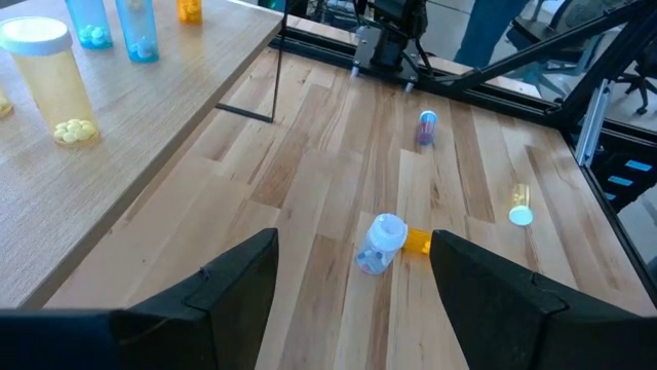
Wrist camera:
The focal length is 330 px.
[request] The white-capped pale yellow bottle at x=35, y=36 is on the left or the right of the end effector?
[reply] Left.
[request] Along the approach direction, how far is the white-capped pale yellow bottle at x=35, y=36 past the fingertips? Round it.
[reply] 7 cm.
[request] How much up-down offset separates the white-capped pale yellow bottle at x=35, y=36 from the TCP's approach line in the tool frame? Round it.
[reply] 7 cm up.
